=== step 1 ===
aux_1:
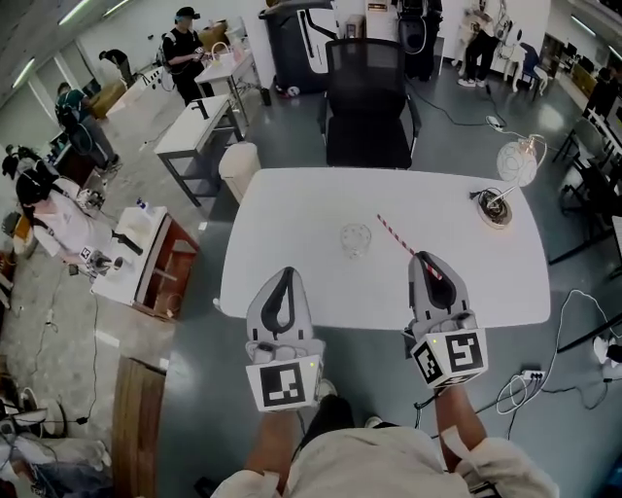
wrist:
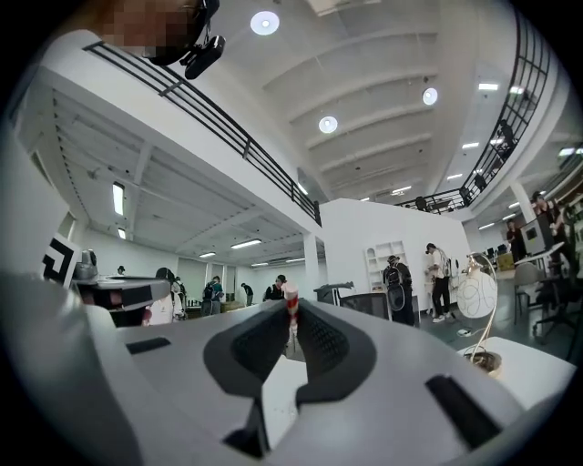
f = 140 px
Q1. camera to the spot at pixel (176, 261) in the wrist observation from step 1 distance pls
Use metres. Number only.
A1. 5.07

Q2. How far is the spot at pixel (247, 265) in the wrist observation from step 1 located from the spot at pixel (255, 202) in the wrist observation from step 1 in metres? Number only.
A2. 6.30

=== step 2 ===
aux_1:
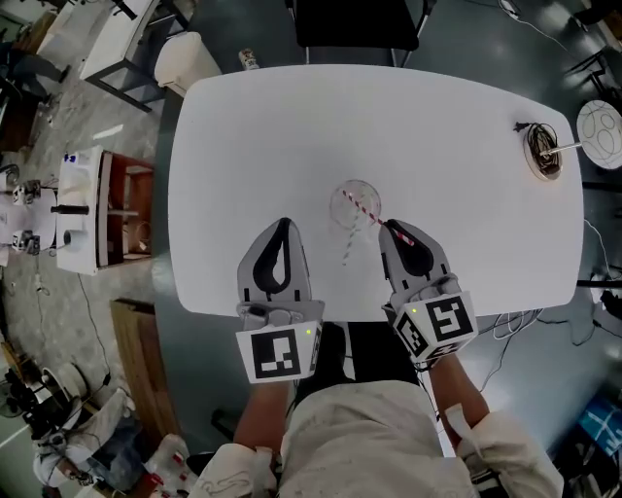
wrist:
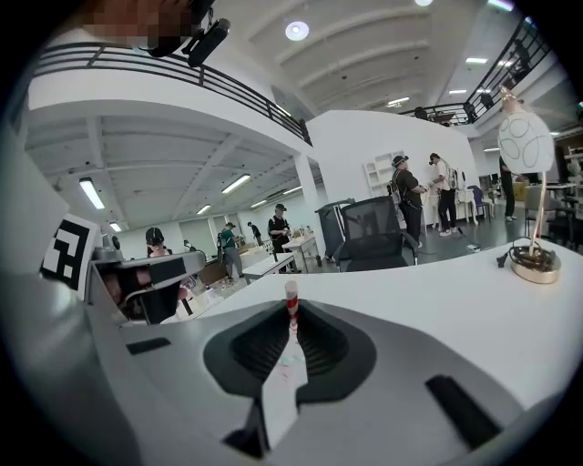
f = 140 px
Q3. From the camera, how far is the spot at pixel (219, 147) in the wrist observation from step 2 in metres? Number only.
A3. 2.10

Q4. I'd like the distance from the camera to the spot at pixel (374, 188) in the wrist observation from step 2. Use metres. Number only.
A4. 2.97

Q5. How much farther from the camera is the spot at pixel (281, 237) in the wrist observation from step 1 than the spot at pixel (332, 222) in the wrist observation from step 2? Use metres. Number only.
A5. 2.01

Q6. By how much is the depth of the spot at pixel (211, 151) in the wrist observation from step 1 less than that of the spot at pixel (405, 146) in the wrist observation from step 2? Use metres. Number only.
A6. 0.99

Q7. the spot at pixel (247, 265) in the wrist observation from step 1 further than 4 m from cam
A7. yes

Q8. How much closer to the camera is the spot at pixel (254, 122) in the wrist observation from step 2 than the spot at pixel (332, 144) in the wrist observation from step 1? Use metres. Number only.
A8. 3.45

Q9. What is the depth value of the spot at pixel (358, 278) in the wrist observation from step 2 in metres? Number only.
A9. 0.42

